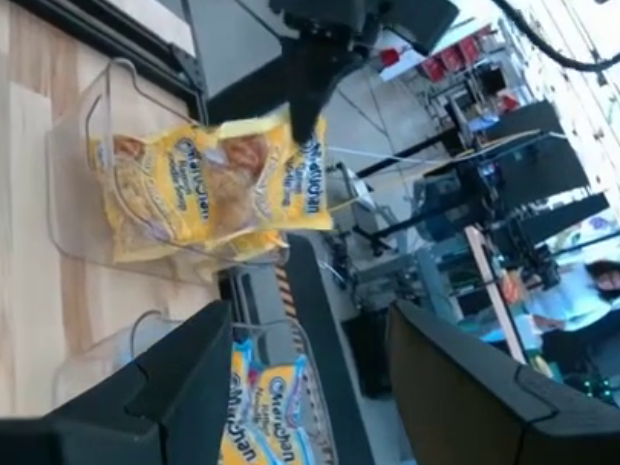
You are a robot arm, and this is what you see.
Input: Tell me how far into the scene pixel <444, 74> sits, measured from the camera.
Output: about 5.31 m
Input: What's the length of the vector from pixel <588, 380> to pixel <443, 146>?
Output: about 1.76 m
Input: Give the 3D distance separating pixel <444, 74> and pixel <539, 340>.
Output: about 3.26 m
